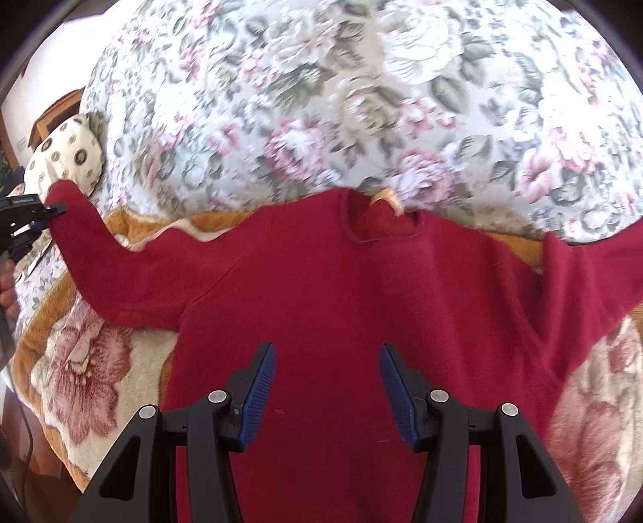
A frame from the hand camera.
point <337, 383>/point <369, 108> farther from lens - Point <369, 108>
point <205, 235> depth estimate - 32.5 cm
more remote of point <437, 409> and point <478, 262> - Point <478, 262>
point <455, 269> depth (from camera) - 20.4 cm
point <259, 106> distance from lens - 25.4 cm
